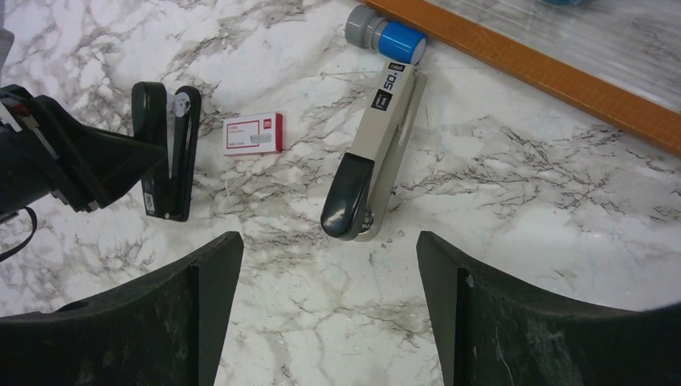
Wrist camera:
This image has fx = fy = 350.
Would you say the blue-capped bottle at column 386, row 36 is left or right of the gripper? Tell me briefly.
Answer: right
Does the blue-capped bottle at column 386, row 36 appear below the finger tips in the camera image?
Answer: No.
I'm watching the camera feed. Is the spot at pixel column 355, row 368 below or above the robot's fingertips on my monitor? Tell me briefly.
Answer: In the 2D image, the spot at pixel column 355, row 368 is below the robot's fingertips.
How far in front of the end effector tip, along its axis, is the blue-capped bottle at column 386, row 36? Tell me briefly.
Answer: Roughly 19.4cm ahead of the tips.
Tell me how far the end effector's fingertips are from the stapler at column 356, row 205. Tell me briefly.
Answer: Around 10.7cm, I'd say.
